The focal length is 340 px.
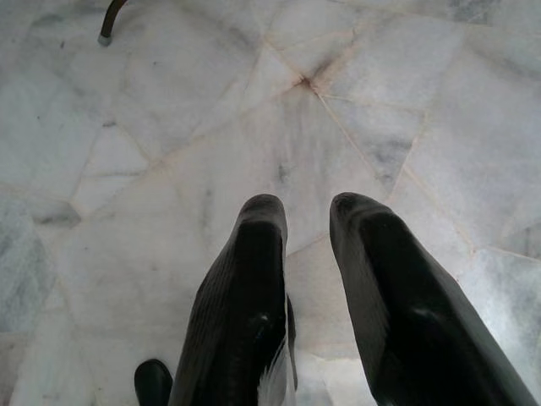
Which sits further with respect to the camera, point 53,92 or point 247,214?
point 53,92

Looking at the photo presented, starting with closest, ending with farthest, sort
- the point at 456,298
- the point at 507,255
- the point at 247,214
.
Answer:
the point at 456,298 → the point at 247,214 → the point at 507,255

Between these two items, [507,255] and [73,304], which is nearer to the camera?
[507,255]

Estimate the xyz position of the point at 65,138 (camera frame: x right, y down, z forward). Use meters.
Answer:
(-0.518, -0.160, 0.854)

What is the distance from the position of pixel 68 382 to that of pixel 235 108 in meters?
0.678

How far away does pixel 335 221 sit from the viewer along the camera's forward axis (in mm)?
93

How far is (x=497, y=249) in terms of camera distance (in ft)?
2.104

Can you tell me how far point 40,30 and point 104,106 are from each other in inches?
12.16

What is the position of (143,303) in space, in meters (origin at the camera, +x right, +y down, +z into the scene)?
(-0.267, 0.211, 0.711)

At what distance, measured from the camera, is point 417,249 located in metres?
0.066

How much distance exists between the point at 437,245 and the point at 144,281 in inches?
23.58

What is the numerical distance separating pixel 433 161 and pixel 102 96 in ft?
2.620

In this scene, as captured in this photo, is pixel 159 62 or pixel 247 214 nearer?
pixel 247 214

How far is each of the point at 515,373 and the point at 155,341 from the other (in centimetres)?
73.4

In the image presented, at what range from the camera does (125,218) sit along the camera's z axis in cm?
76.4

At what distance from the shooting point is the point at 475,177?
676mm

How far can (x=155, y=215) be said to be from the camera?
0.752m

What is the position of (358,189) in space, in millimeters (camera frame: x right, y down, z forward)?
(180, -24, 700)

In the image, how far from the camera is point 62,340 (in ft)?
2.363

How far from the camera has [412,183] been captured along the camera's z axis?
0.688 m

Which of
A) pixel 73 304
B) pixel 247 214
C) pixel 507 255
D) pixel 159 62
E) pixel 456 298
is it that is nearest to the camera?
pixel 456 298

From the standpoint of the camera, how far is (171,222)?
0.742 m

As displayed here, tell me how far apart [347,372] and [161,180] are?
55.1 cm
